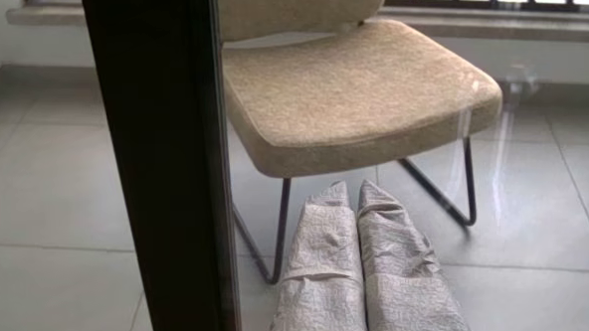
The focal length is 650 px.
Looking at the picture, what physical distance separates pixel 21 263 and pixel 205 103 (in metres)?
1.236

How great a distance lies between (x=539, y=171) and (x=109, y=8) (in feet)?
5.327

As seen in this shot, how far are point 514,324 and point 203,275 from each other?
1019 mm

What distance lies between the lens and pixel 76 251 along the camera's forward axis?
1652 mm

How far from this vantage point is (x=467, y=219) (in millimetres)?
1749

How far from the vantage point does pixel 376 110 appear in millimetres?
1477

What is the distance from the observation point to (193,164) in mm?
617

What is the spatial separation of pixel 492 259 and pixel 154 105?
4.143 feet

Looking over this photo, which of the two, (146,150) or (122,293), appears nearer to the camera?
(146,150)

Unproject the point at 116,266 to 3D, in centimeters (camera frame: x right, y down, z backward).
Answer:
(-44.3, 25.9, -161.7)

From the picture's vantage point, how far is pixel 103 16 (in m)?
0.532

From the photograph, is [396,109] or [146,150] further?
[396,109]

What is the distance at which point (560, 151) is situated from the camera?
196.9cm

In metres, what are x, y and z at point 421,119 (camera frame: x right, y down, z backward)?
(0.276, -0.092, -1.447)

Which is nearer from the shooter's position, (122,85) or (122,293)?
(122,85)

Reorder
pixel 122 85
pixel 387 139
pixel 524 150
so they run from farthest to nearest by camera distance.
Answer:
1. pixel 524 150
2. pixel 387 139
3. pixel 122 85

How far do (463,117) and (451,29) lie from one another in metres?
0.685

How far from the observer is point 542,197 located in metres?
1.816

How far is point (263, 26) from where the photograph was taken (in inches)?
68.63

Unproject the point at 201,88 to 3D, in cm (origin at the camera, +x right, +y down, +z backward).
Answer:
(-8.0, -6.3, -57.5)

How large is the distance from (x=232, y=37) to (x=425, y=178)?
0.665 meters

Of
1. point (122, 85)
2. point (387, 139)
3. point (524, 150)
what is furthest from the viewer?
point (524, 150)

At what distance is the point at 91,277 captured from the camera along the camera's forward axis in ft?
5.204
